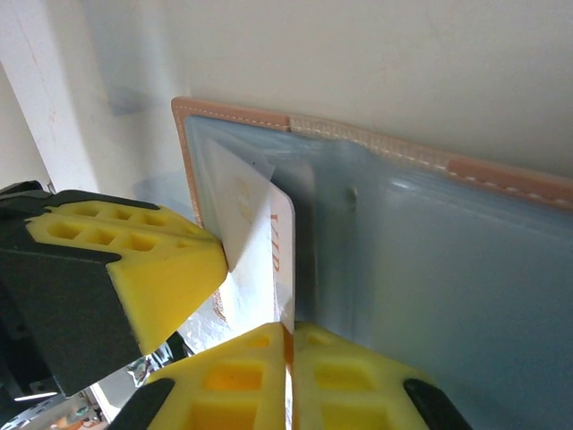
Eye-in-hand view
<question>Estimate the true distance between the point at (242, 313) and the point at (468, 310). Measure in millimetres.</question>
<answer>approximately 95 mm</answer>
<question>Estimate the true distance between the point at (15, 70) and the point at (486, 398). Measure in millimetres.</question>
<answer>approximately 488 mm</answer>
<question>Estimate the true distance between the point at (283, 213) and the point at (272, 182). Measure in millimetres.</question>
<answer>approximately 11 mm</answer>
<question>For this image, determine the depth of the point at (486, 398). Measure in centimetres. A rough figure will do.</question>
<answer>approximately 7 cm</answer>
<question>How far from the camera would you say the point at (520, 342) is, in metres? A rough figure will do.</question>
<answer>approximately 0.06 m</answer>
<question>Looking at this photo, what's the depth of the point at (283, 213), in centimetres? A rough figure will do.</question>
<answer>approximately 8 cm</answer>
